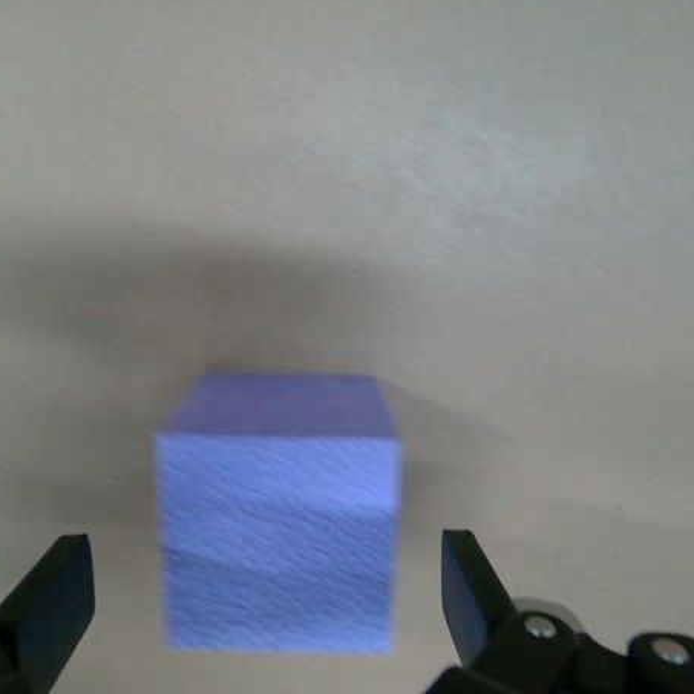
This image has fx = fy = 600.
Question: Gripper needs to face the purple block. What's the shift across and up/down, in mm? Format: JSON Positive means right and up.
Answer: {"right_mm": 4, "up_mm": 17}

